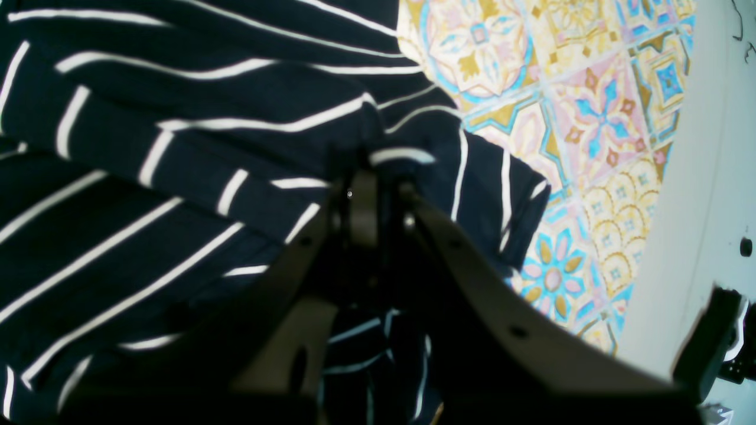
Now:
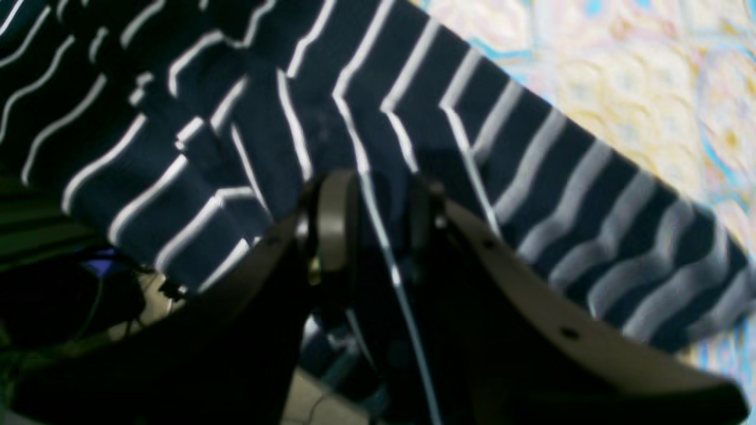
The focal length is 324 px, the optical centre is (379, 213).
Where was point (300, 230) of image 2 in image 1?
on the gripper
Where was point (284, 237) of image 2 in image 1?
on the gripper
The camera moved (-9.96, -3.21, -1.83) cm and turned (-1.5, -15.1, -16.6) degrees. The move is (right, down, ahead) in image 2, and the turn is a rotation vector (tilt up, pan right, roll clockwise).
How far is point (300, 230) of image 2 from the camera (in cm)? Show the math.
Match in image 1: it moves with the camera, so can't triangulate
Depth by eye ~ 9.1 cm
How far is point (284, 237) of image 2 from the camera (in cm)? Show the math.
Match in image 1: it moves with the camera, so can't triangulate
Depth by eye ~ 8.6 cm
